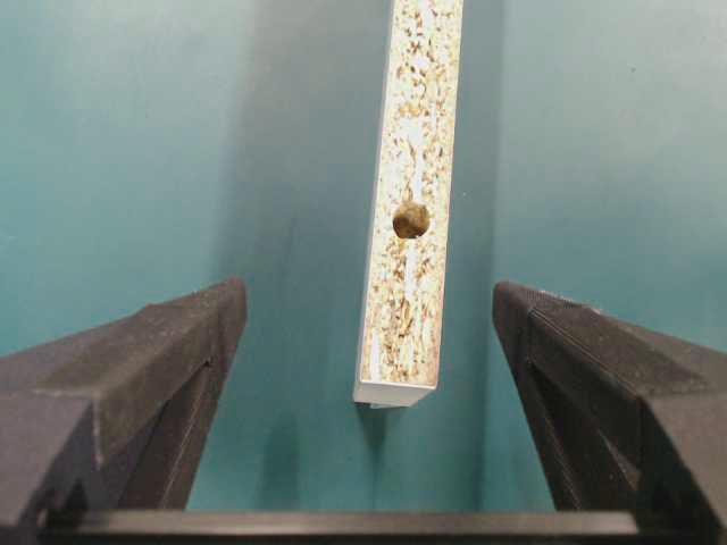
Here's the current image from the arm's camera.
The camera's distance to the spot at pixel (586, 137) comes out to 209 mm.
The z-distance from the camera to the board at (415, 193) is 148 mm.
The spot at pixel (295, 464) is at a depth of 183 mm.
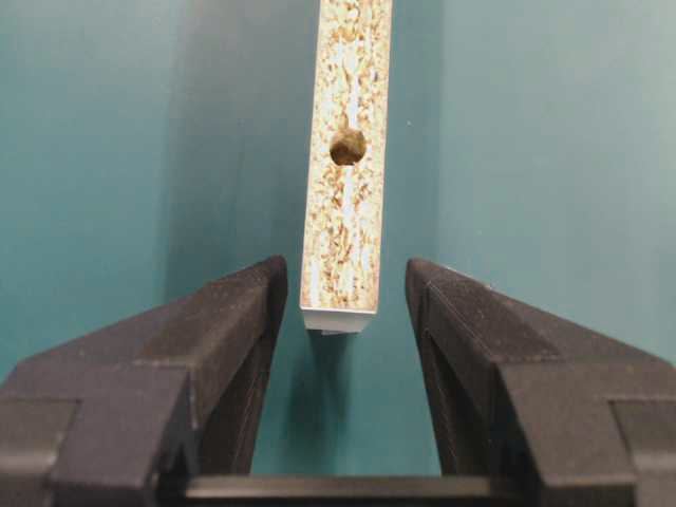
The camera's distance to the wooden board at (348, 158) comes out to 147 mm.
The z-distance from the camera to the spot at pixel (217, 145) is 188 mm.
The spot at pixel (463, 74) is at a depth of 195 mm.
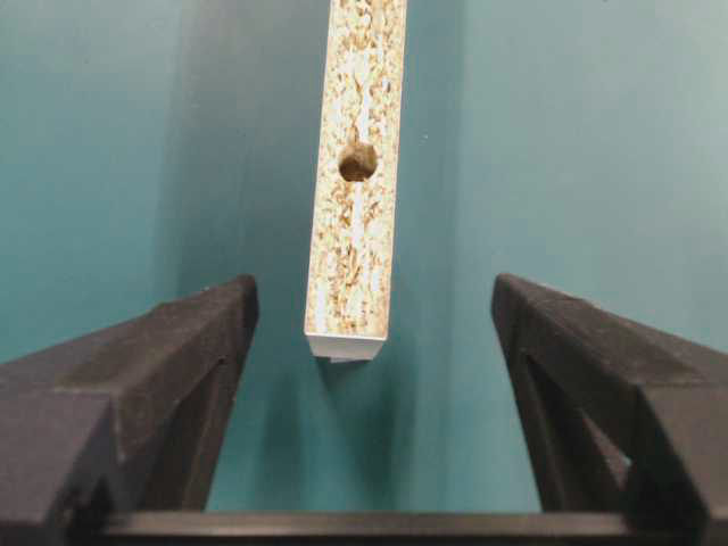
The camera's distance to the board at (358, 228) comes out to 135 mm.
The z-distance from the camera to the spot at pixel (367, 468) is 176 mm.
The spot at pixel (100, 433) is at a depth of 75 mm.
